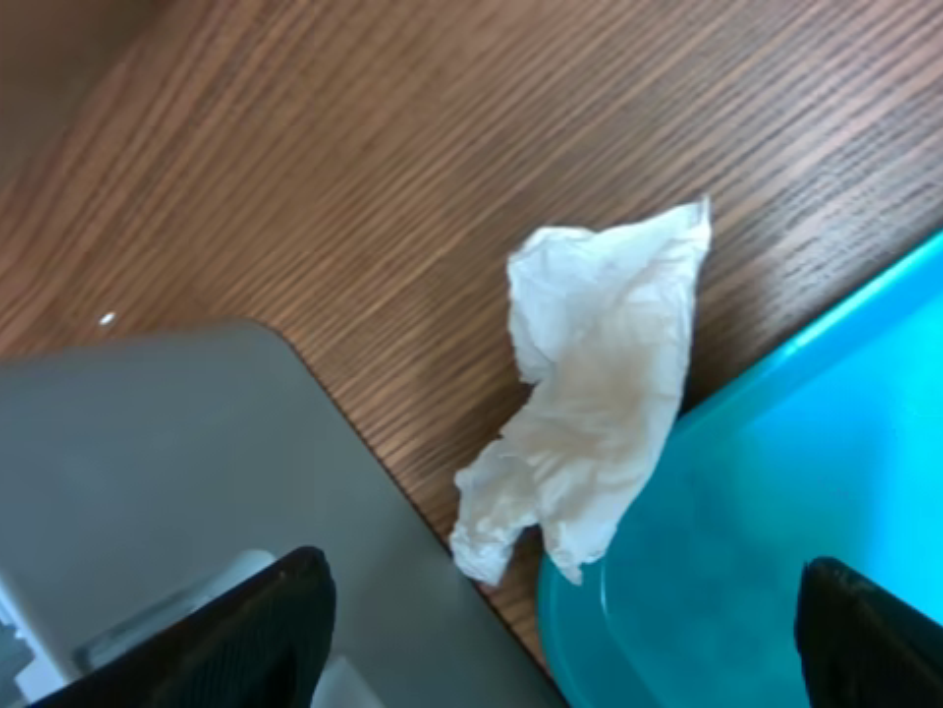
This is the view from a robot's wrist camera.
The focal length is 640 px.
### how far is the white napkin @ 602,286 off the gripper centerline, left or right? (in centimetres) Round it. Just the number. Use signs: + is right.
1

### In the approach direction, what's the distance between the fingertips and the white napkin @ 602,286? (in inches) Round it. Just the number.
4

